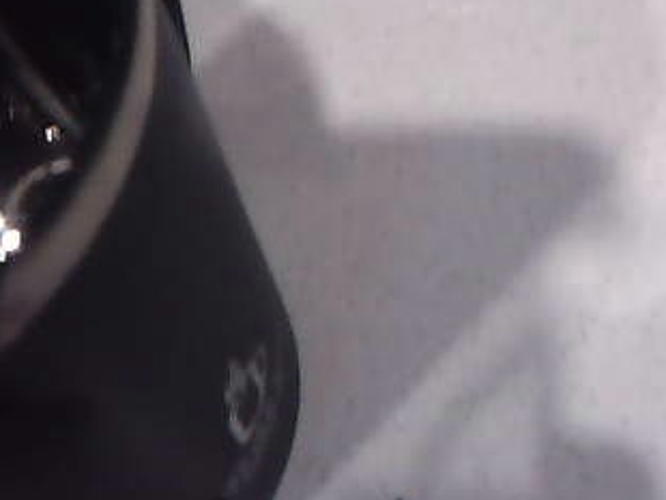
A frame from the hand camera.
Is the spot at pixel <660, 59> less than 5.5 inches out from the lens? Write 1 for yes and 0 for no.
0
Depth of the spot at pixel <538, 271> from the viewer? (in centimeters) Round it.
~19 centimeters.
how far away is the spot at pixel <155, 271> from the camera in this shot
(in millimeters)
~100 millimeters.
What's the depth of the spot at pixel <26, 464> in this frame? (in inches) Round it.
~4 inches.
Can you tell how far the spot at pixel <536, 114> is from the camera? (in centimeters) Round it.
~20 centimeters.
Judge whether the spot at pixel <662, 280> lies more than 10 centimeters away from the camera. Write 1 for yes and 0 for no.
1
